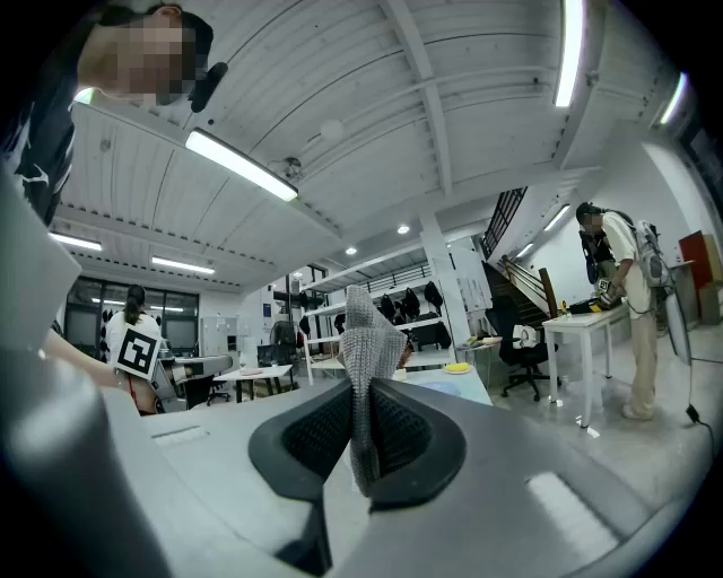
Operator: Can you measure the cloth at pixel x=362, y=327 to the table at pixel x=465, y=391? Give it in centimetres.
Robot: The estimated distance from the table at pixel x=465, y=391 to the cloth at pixel x=362, y=327 is 87 cm.
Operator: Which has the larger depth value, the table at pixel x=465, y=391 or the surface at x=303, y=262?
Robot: Comparing the table at pixel x=465, y=391 with the surface at x=303, y=262, the object at greater depth is the surface at x=303, y=262.
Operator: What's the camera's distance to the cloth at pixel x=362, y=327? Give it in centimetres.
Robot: In camera coordinates, the cloth at pixel x=362, y=327 has a depth of 11 cm.
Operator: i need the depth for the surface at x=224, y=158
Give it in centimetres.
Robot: The scene depth at the surface at x=224, y=158 is 98 cm.
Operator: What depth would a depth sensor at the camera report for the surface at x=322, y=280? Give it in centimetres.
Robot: The camera is separated from the surface at x=322, y=280 by 249 cm.
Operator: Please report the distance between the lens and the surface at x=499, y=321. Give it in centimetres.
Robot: The estimated depth of the surface at x=499, y=321 from the camera is 172 cm.
